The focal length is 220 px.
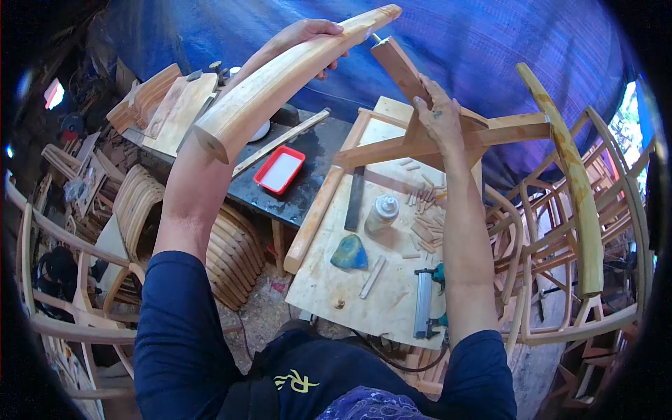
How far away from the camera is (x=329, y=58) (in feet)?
0.846

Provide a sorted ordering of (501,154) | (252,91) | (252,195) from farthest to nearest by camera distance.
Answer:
1. (501,154)
2. (252,195)
3. (252,91)

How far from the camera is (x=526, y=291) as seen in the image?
2.136ft

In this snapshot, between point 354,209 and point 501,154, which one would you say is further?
point 501,154

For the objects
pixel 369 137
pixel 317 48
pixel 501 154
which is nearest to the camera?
pixel 317 48

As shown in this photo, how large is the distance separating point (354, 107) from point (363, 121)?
0.461 m

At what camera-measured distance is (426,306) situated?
52.2 centimetres

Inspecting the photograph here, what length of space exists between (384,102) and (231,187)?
2.542 feet

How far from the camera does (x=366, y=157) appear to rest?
62.0 cm

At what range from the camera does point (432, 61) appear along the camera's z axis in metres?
0.845

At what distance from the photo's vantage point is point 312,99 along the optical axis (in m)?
1.186

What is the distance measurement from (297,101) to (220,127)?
1213 mm

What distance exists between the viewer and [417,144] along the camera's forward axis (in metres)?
0.500

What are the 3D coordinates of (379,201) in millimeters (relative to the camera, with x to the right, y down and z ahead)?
(109, -1, 496)

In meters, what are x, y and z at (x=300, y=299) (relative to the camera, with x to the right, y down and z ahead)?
(-0.091, 0.271, 0.552)

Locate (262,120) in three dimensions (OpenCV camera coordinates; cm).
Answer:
(-7.2, -8.3, 20.0)

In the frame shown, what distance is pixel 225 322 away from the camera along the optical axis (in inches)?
47.29

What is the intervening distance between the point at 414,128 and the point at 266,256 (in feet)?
4.265

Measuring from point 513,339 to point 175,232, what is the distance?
1222 millimetres

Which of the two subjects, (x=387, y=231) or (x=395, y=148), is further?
(x=387, y=231)

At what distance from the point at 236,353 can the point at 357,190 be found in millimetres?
1377

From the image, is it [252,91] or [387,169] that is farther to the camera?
[387,169]

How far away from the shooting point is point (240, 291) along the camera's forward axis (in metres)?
1.128
